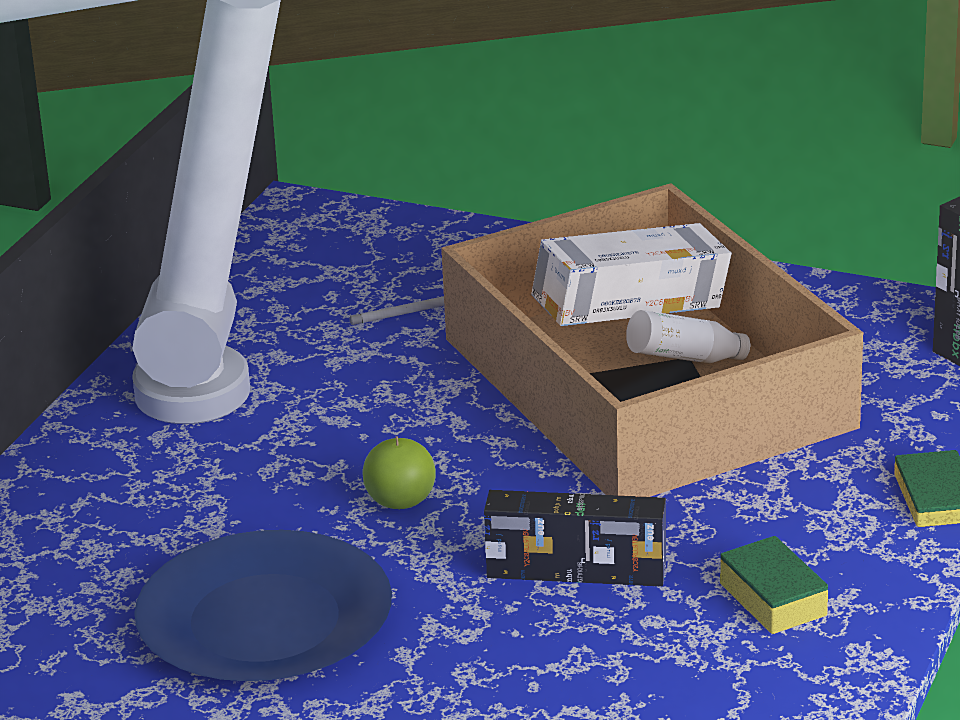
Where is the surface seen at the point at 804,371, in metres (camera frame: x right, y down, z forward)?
(0.342, 0.012, 3.043)

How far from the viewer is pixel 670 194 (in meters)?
3.352

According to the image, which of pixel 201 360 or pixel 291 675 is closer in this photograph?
pixel 291 675

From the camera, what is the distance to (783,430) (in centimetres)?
306.7

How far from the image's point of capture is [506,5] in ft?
18.249

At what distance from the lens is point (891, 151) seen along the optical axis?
5.124 meters

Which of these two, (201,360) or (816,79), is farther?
(816,79)

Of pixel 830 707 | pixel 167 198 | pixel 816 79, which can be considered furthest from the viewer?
pixel 816 79

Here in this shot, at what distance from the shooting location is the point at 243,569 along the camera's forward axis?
2923mm

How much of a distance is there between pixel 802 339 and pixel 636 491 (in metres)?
0.291

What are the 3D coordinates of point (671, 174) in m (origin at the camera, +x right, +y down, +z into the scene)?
(0.337, -0.327, 5.081)

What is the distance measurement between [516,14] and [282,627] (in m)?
2.902

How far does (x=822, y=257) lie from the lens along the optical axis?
4.804 metres

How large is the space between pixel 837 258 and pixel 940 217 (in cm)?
164.4

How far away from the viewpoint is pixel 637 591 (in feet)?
9.437

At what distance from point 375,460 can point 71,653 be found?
0.381 metres

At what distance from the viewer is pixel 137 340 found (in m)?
3.136
